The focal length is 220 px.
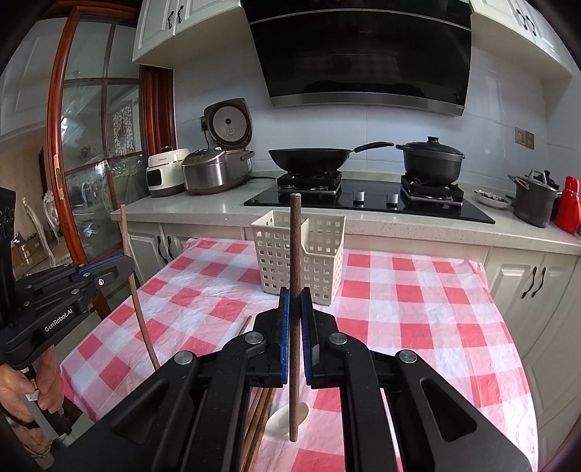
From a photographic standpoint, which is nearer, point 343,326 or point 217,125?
point 343,326

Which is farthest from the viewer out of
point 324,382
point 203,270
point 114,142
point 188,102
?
point 188,102

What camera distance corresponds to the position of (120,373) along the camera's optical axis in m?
0.237

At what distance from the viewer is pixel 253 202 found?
0.689 meters

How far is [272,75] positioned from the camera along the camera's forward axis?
2.583ft

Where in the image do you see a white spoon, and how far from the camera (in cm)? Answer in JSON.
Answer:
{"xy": [281, 417], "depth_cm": 20.5}

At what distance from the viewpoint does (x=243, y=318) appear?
37.7cm

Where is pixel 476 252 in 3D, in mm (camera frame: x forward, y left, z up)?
(467, -515, -36)

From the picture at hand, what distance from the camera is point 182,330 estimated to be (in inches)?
13.45

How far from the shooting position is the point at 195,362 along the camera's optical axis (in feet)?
0.201

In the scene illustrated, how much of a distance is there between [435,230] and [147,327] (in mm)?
674

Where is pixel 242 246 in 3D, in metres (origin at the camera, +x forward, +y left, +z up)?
(0.641, 0.144, -0.018)

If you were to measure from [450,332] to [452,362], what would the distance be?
68 mm

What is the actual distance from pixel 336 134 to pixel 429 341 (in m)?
0.976

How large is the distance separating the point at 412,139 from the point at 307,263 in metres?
0.918

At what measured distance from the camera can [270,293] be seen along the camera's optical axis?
0.436m

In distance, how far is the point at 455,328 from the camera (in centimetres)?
29.2

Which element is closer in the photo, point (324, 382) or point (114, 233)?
point (324, 382)
